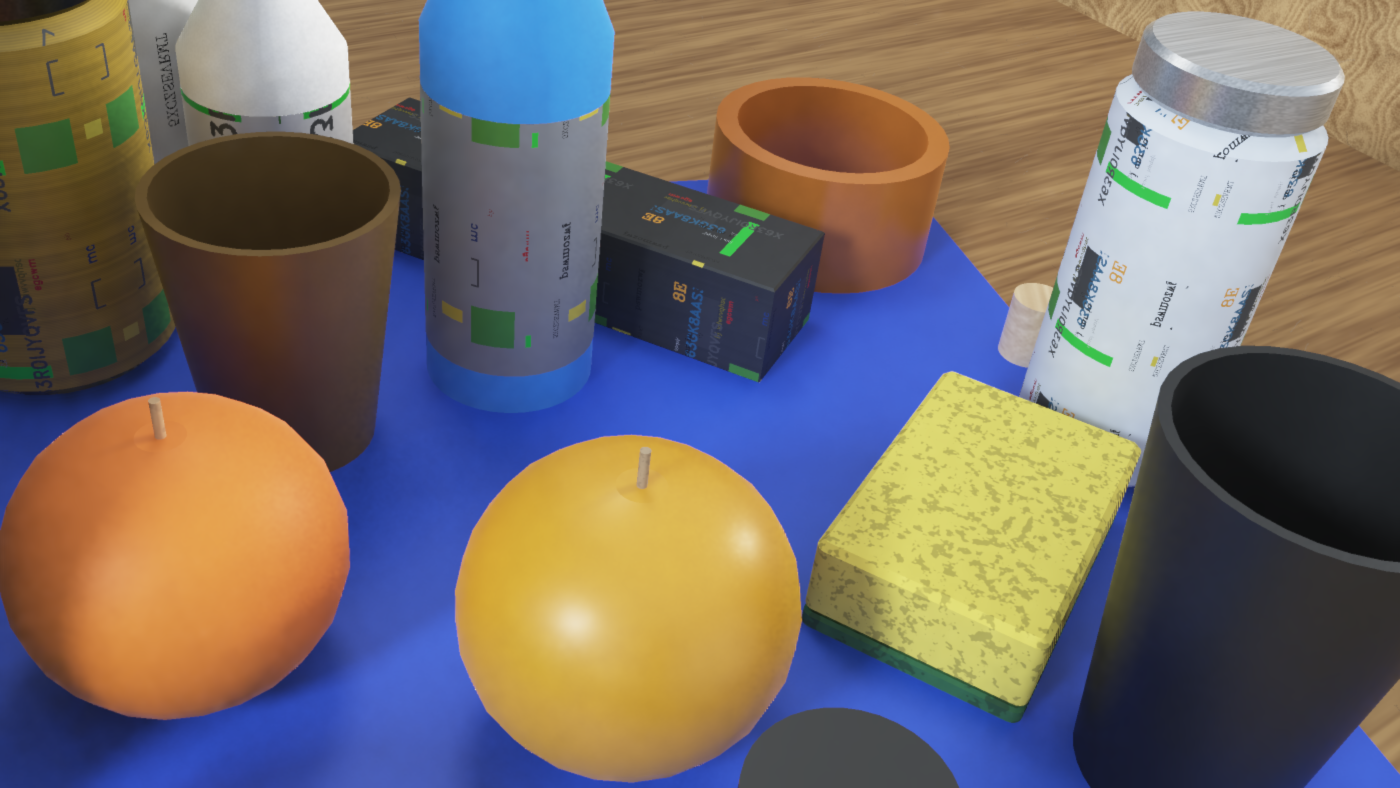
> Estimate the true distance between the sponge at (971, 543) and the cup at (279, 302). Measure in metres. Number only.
0.197
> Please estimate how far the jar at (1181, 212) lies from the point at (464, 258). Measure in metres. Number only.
0.209
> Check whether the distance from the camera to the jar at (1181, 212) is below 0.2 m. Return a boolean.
False
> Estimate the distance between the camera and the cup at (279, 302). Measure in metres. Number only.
0.350
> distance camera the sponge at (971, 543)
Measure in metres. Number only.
0.360
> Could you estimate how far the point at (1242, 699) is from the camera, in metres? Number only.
0.286
